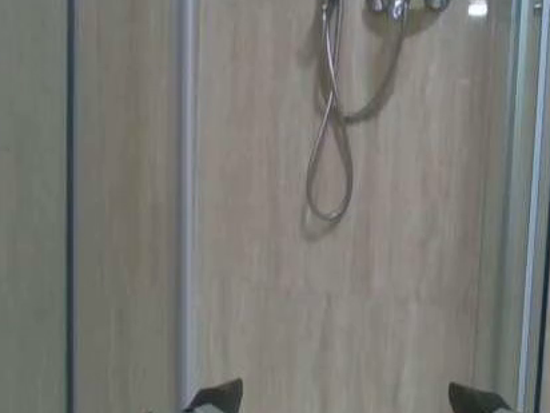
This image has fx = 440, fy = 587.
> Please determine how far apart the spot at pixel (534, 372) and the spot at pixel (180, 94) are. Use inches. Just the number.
24.1
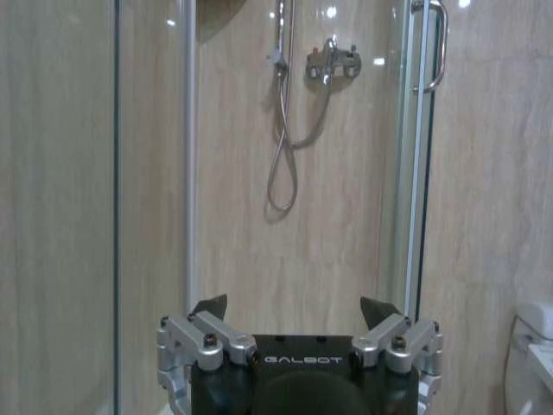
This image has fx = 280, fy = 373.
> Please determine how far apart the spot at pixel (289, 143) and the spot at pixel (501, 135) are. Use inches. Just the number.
30.1
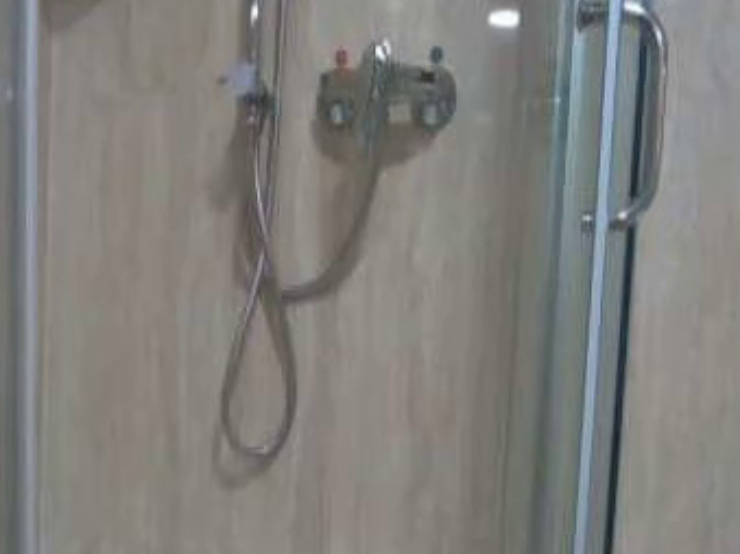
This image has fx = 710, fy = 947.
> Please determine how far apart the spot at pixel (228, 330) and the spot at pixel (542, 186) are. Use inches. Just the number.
20.2
